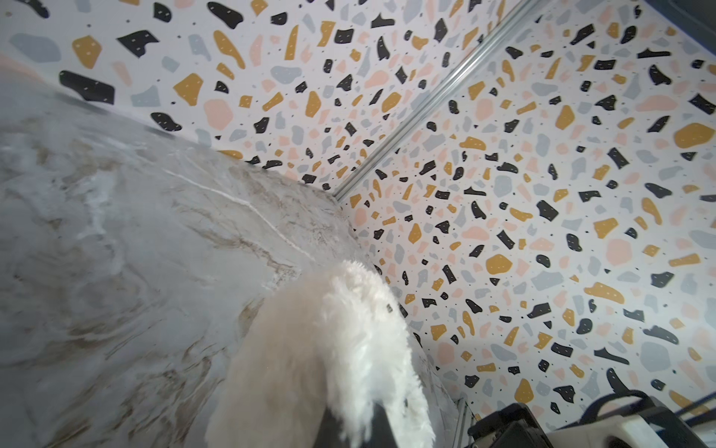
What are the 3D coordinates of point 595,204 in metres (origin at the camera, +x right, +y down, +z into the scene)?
(0.632, -0.079, 0.658)

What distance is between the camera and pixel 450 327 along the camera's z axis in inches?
30.33

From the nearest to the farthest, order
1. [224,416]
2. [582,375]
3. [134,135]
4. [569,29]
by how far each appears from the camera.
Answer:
[224,416]
[134,135]
[582,375]
[569,29]

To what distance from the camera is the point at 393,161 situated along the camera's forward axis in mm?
876

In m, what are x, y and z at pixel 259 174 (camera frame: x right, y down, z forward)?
(-0.220, -0.132, 0.585)

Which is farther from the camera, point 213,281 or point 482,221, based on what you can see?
point 482,221

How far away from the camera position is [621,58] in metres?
0.651

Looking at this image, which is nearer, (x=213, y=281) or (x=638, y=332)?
(x=213, y=281)

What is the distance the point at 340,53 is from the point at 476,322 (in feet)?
2.446

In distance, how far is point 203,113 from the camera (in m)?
0.478

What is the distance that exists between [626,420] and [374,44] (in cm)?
64.7

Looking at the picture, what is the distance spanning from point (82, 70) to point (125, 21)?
0.089m

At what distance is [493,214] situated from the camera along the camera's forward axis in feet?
2.453

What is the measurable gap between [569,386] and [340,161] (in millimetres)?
856

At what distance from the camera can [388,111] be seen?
0.747 metres

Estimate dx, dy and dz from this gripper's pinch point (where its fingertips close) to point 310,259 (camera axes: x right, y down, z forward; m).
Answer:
(-0.093, -0.002, 0.454)

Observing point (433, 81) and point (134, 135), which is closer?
point (134, 135)

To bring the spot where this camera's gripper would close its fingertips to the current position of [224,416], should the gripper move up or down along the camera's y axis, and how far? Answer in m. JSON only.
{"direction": "down", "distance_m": 0.019}

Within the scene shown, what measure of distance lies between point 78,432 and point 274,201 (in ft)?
1.442

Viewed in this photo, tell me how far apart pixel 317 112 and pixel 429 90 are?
1.245ft

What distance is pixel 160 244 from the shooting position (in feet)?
1.031

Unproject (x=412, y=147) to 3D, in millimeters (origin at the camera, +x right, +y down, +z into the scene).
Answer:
(199, -278, 851)

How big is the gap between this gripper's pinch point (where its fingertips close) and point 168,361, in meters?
0.252

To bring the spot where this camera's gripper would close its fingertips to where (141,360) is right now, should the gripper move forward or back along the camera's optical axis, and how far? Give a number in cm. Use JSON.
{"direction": "forward", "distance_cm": 14.2}

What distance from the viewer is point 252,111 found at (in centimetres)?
52.7

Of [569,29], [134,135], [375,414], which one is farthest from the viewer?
[569,29]

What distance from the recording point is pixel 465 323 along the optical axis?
756mm
